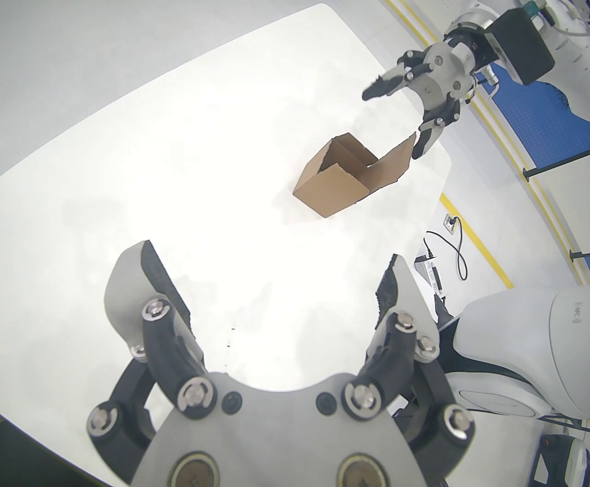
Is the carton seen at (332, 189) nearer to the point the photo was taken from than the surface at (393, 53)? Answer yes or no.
yes
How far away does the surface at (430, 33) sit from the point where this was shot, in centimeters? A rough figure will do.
Roughly 211 cm from the viewpoint.
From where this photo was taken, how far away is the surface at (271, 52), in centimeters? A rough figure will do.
I'd say 44 cm.
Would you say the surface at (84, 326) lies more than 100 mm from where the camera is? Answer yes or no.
yes
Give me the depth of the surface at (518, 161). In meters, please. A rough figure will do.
Its depth is about 2.39 m.
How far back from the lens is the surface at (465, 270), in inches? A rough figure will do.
It's 61 in away.
